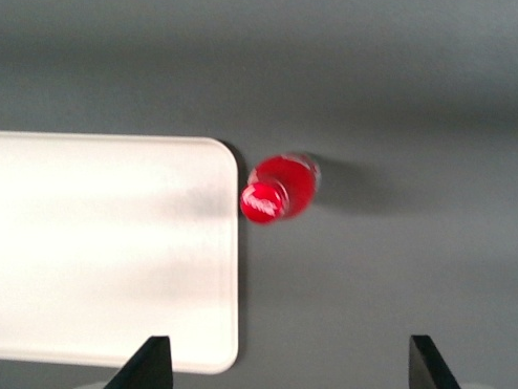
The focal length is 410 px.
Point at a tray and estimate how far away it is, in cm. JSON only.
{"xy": [104, 236], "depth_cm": 44.7}
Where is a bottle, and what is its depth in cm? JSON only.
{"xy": [281, 188], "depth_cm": 26.0}
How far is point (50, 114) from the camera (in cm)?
43.0
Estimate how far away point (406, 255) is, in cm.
43.1
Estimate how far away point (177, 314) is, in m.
0.456
